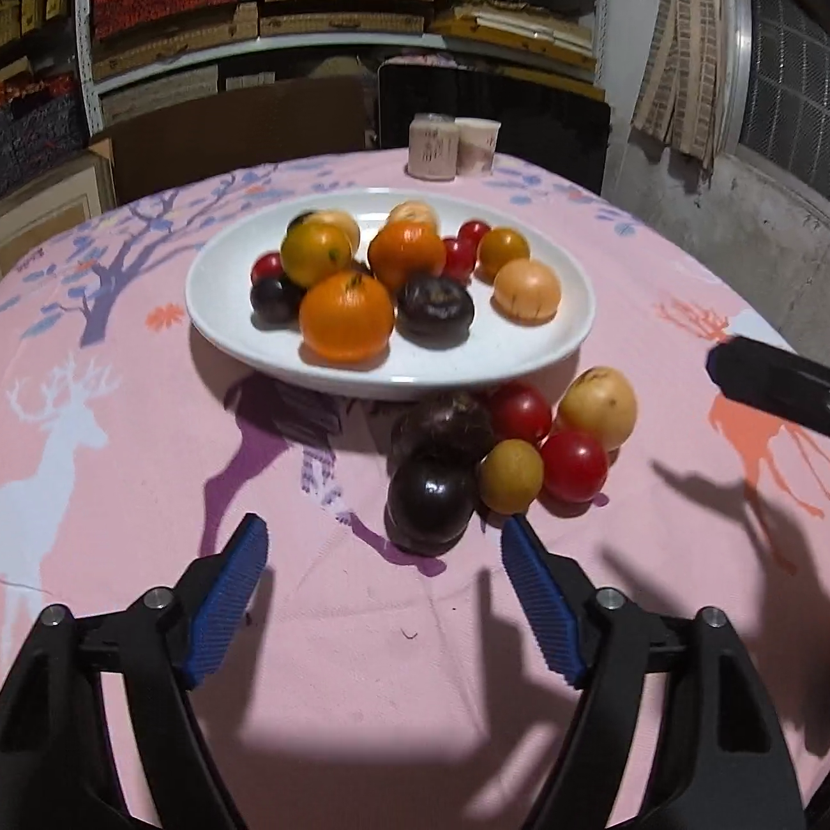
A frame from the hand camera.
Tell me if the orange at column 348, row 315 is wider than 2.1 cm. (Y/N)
Y

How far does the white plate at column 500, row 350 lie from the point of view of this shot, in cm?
20.6 cm

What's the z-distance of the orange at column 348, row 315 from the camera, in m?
0.171 m

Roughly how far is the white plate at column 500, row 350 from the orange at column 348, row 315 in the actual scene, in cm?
8.8 cm

